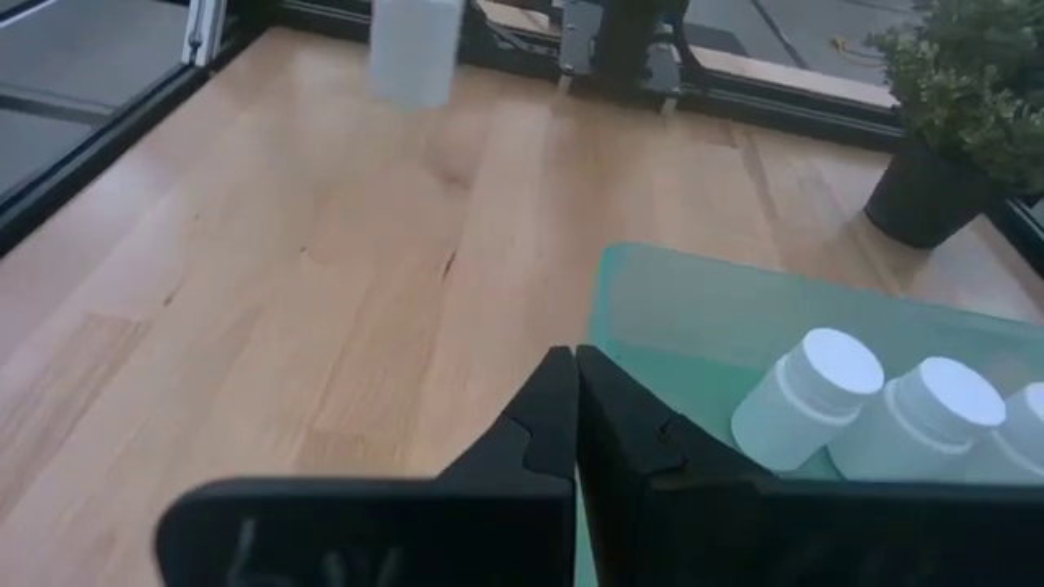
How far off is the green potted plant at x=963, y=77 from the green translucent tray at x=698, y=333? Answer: 9.6 inches
